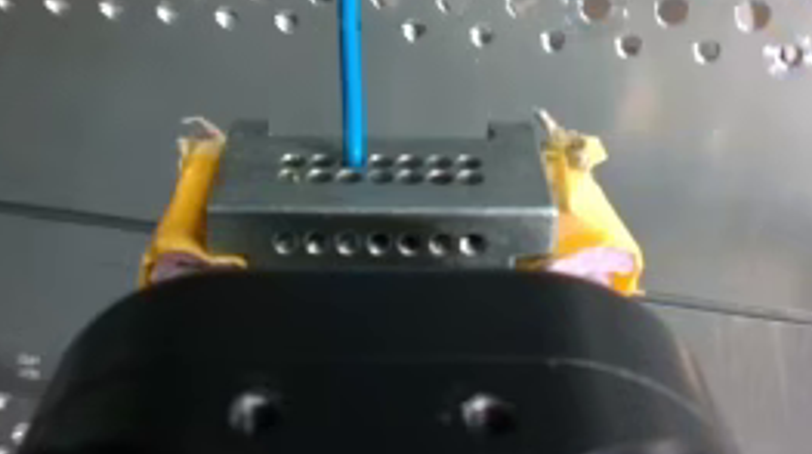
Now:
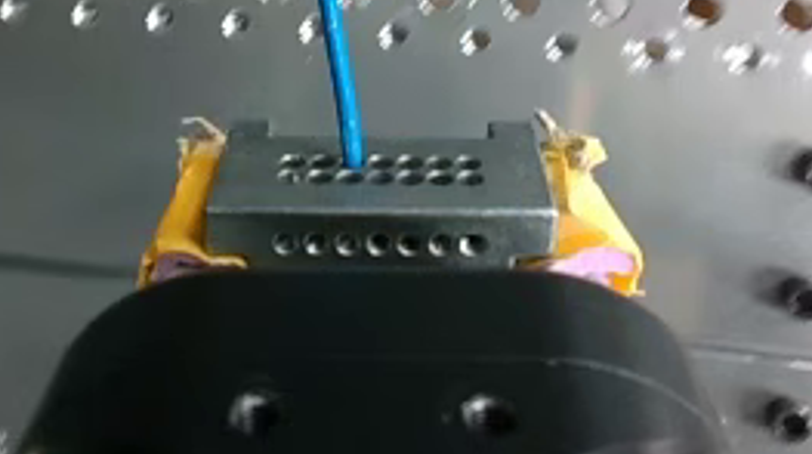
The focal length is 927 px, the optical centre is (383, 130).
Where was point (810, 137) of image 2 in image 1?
out of view
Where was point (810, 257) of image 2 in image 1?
out of view
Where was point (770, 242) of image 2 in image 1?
out of view
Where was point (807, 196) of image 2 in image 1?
out of view
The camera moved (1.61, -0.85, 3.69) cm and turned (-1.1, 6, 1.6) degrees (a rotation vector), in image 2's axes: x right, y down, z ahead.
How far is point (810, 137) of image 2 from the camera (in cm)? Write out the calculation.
Match in image 1: out of view, so can't triangulate
Depth by eye ≈ 21.2 cm
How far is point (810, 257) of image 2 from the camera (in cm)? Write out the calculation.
Match in image 1: out of view, so can't triangulate
Depth by eye ≈ 21.4 cm
